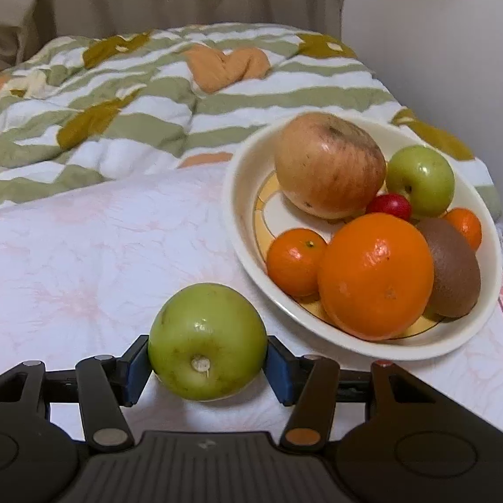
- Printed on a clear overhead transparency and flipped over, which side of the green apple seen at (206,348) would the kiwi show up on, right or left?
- left
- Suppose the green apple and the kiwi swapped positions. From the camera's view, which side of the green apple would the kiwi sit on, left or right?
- left
